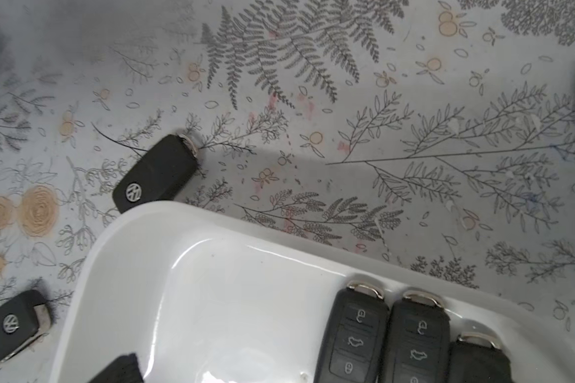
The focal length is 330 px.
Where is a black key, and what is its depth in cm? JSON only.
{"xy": [349, 356], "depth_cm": 18.8}
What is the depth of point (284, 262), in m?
0.22
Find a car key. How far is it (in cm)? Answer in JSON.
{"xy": [419, 326], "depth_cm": 18.6}
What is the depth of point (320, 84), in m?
0.23
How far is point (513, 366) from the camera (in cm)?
18.0
